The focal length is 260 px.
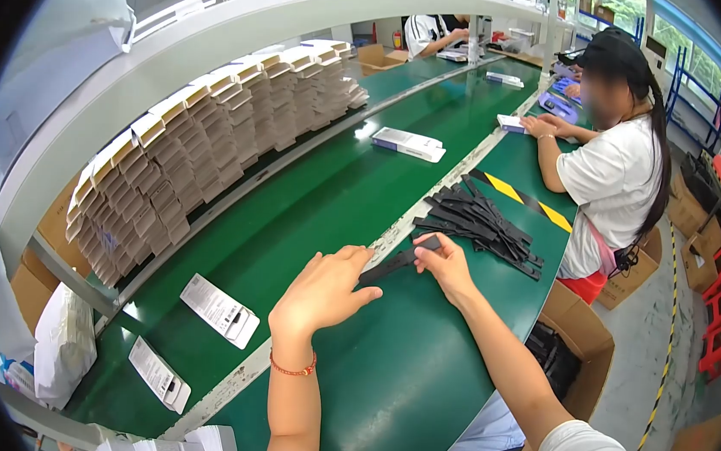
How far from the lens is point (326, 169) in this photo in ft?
2.542

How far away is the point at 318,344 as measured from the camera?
399 mm

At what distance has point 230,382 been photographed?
0.356 meters

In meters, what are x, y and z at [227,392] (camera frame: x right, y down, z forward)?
(-0.236, 0.283, 0.346)

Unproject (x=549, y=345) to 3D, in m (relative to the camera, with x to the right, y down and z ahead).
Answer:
(0.749, 0.472, 0.768)

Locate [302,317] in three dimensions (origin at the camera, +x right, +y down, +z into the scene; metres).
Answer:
(-0.053, 0.082, 0.225)

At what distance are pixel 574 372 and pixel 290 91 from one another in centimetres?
143.9

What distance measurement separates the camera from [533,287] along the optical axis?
406 mm

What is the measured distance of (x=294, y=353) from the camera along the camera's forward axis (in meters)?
0.226

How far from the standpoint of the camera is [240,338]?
1.365ft

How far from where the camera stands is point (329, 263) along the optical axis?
27.9 cm

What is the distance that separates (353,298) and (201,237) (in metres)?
0.540

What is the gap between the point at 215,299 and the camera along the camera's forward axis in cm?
44.6

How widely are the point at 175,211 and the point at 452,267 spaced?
0.696 meters

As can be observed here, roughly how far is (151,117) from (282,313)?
66.4cm

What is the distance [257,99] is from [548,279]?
83.6cm

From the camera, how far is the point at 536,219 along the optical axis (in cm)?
50.5
